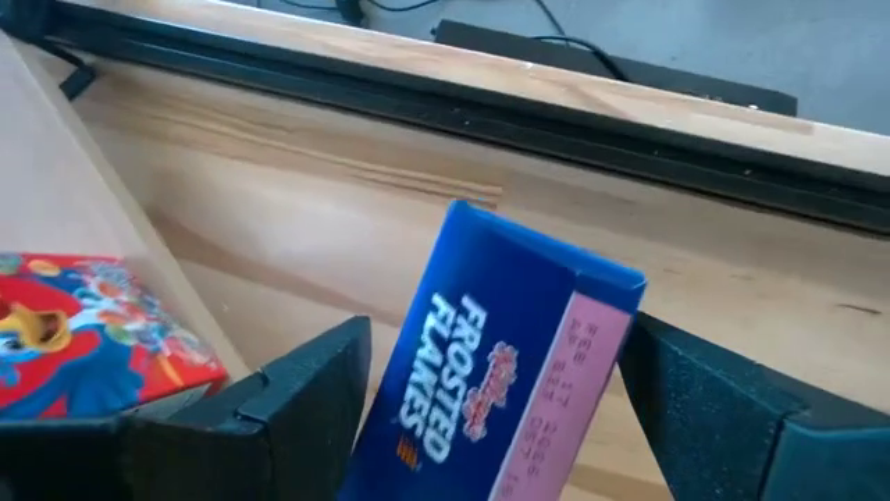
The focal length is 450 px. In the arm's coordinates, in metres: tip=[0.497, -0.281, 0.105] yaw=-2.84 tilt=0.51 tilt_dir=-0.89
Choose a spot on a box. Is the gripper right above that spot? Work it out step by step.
Box: pixel (523, 306)
Going straight down, the gripper lands at: (496, 328)
Offset right in the picture ≈ 0.007 m
Offset up in the picture ≈ 0.006 m
Picture right, in the arm's axes = (cos(yaw), sin(yaw)) = (cos(-2.84), sin(-2.84)) = (-0.955, -0.297)
Picture up, in the arm's axes = (-sin(yaw), cos(yaw)) = (0.297, -0.955)
Move = offset right × picture right + offset up × picture up = 0.007 × (-0.955, -0.297) + 0.006 × (0.297, -0.955) = (-0.005, -0.008) m
New position = tip + move = (0.497, -0.281) + (-0.005, -0.008) = (0.492, -0.289) m
Distance to move = √((-0.005)² + (-0.008)²) = 0.009 m
Lined up (within 0.02 m)? 0.009 < 0.02, so yes
